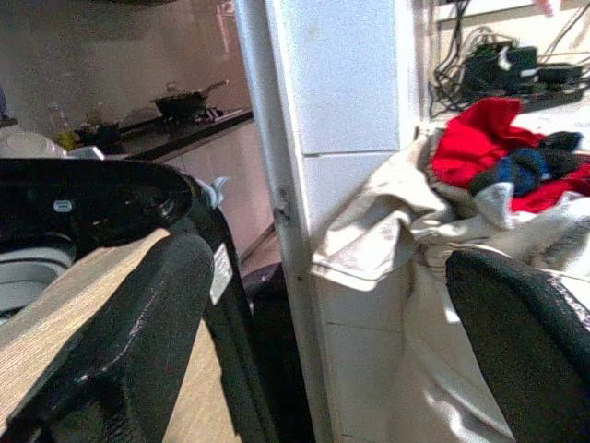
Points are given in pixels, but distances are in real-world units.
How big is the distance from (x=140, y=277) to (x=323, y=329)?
565 mm

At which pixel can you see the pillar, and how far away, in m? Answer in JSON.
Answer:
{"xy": [333, 139], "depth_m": 0.463}

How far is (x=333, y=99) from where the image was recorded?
1.451 feet

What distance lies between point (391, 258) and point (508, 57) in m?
0.765

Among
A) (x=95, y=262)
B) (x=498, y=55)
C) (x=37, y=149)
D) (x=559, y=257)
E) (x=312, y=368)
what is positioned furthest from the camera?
(x=37, y=149)

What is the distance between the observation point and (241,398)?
467 millimetres

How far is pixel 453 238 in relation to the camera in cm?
34.8

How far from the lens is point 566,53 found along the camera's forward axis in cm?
92.0

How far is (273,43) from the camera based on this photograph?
42.7cm

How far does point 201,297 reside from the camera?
9.6cm

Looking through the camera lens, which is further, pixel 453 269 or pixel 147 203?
pixel 147 203

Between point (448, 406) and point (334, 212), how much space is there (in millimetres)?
263

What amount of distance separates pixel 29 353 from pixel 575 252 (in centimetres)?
38.7

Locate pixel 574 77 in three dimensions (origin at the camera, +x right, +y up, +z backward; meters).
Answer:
(0.570, 0.304, -0.751)

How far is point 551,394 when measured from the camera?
6.3 centimetres

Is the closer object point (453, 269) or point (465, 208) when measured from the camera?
point (453, 269)

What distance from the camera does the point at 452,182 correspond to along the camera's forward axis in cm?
36.9

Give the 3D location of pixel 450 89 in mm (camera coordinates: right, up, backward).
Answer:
(376, 337, -905)
